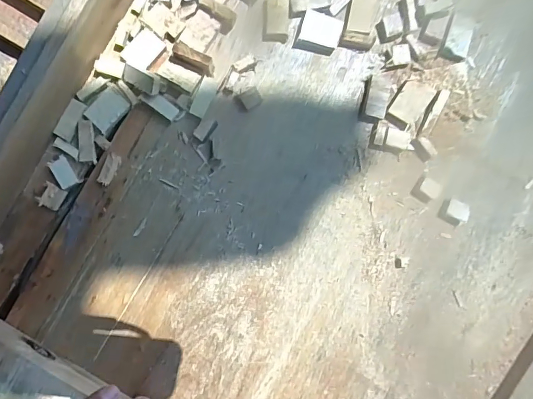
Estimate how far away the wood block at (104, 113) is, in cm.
31.7
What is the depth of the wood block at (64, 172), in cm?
32.0
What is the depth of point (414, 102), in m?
0.313
